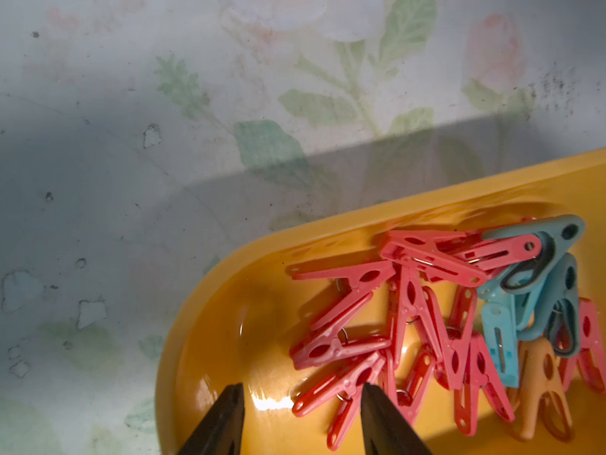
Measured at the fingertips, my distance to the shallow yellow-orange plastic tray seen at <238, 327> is 5.6 cm.
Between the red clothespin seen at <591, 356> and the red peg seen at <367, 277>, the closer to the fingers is the red peg.
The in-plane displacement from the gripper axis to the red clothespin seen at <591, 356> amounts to 17.5 cm to the right and 3.9 cm down.
